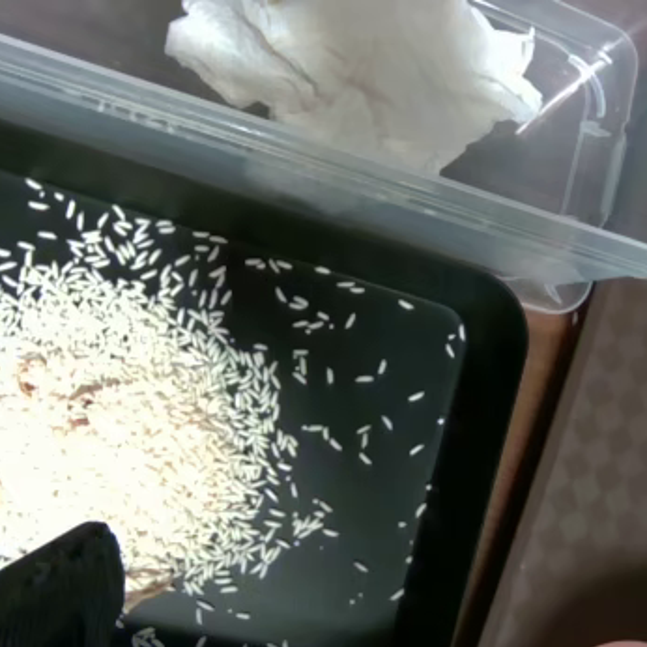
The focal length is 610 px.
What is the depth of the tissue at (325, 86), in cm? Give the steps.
Actual size ≈ 12.8 cm
Endpoints: (212, 86), (531, 86)
Size in the image = 531 - 212 = 319 px
Depth = focal length * actual size / size in the image = 610 * 12.8 / 319 = 24.5 cm
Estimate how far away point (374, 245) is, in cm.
23.7
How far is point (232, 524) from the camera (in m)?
0.245
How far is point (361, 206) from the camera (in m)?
0.206
